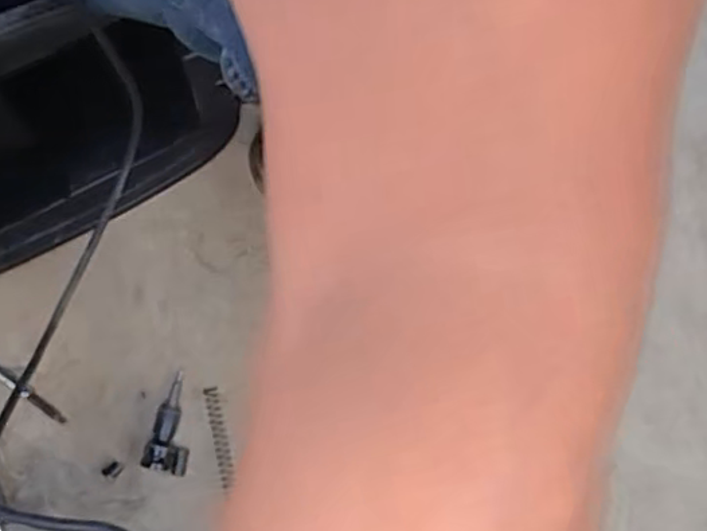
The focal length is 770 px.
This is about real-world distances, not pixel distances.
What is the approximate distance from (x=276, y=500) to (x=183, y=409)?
500 mm

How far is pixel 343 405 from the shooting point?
0.124 meters

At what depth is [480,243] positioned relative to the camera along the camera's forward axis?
114mm

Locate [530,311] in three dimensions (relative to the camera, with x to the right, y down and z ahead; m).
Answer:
(0.026, 0.007, 0.113)

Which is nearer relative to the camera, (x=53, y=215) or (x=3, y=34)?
(x=3, y=34)

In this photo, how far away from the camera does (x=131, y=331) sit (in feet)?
2.060

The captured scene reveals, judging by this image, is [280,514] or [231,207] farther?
[231,207]

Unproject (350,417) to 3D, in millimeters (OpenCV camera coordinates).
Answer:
(-1, 24, 122)

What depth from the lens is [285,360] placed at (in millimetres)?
140

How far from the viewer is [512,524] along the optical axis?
0.364ft

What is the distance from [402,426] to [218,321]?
0.532m

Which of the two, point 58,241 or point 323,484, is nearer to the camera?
point 323,484

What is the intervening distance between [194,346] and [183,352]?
0.40 inches

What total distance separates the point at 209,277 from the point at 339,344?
1.720 ft

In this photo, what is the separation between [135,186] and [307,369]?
20.75 inches

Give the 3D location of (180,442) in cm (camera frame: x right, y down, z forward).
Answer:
(-13.6, 14.0, 60.9)

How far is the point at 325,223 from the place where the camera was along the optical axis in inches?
5.16

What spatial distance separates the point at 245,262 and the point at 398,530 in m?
0.536

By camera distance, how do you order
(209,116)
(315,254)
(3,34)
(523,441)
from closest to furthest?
(523,441) → (315,254) → (3,34) → (209,116)

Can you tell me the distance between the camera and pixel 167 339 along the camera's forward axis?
2.064 ft

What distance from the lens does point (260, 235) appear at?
64.5cm

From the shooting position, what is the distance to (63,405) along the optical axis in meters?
0.613

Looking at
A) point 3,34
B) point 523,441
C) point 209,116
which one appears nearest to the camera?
point 523,441
